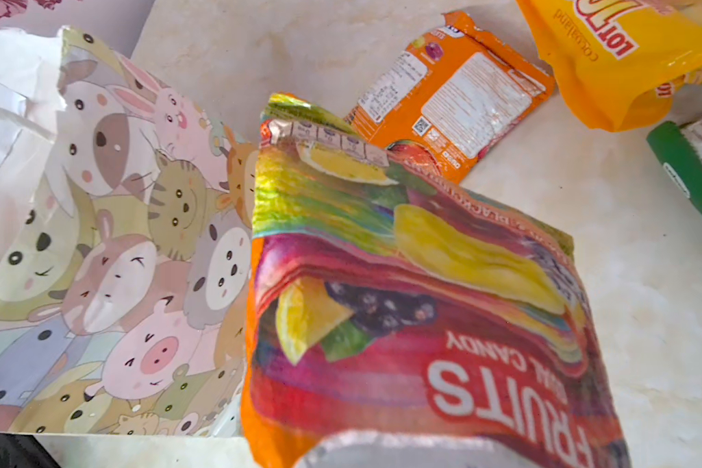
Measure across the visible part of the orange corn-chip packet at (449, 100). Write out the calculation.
Actual size ≈ 11.0 cm
Opposite edges: (399, 55), (496, 142)
Apparent size = √((496 − 399)² + (142 − 55)²) = 130 px
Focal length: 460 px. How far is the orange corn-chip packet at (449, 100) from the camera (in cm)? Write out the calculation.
Depth = focal length × actual size ÷ apparent size = 460 × 11.0 ÷ 130 = 38.9 cm
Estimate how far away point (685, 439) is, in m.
0.252
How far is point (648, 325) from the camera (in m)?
0.277
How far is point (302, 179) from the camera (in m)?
0.112
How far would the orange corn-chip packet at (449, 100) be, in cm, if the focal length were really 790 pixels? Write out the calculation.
Depth = focal length × actual size ÷ apparent size = 790 × 11.0 ÷ 130 = 66.8 cm
